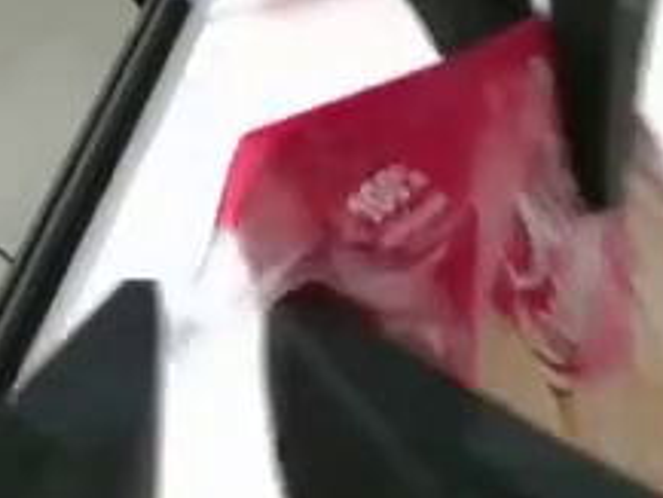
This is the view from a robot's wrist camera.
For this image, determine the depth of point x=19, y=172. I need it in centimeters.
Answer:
~214.9 cm
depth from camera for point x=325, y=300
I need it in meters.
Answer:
~0.105 m
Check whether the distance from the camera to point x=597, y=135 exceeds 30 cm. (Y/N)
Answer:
N
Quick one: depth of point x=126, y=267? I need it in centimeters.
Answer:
~44.2 cm
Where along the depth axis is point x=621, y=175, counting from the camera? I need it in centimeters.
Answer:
~17.6 cm
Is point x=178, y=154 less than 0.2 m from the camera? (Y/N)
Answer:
N
